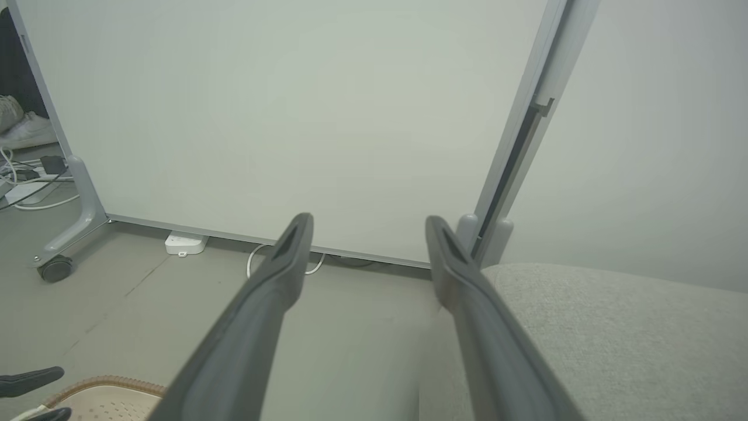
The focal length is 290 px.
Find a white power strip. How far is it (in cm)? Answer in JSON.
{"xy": [186, 242], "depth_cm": 76.0}
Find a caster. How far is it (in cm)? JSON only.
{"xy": [55, 268], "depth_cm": 62.9}
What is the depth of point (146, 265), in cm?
71.8
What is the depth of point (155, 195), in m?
0.70
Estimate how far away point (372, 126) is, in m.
0.56
